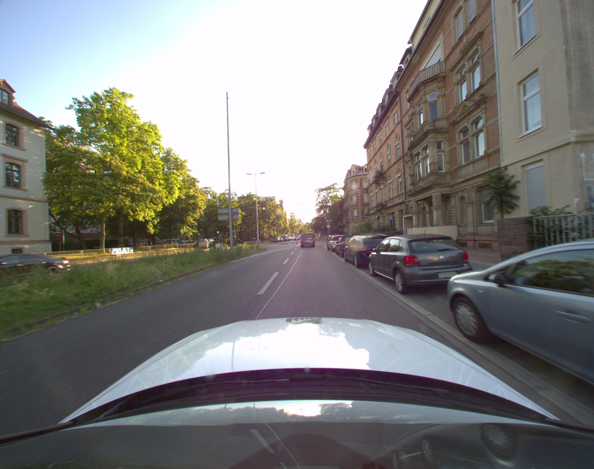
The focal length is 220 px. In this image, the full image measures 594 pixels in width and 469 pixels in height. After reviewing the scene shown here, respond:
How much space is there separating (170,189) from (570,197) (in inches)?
1560

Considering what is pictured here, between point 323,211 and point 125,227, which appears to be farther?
point 323,211

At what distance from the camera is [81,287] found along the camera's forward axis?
19.1 ft

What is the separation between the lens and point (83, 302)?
501 centimetres

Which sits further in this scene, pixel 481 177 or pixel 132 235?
pixel 132 235

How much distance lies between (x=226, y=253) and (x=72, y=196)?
17.6 meters

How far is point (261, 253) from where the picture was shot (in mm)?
21291

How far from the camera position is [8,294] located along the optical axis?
16.5 feet

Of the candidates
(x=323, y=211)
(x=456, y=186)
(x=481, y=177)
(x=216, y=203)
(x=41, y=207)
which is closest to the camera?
(x=481, y=177)

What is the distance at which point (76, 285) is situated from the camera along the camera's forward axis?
6.16 m

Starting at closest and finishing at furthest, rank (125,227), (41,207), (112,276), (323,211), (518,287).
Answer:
(518,287)
(112,276)
(41,207)
(125,227)
(323,211)

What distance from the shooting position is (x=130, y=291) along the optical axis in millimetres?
6213

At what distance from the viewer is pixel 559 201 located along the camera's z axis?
8473mm

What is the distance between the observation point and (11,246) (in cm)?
1959

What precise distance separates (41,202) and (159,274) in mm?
25285

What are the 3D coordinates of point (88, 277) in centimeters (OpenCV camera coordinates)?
(-580, 120, 607)

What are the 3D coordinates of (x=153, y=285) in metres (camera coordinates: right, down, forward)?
(-4.70, 1.63, 7.08)

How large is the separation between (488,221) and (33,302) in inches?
715

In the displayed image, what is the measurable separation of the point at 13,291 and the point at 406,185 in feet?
83.1

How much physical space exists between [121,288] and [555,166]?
608 inches

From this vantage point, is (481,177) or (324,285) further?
(481,177)

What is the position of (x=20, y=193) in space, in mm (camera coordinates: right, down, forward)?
(-25783, -3638, 20421)

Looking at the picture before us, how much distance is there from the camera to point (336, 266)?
11.0 metres
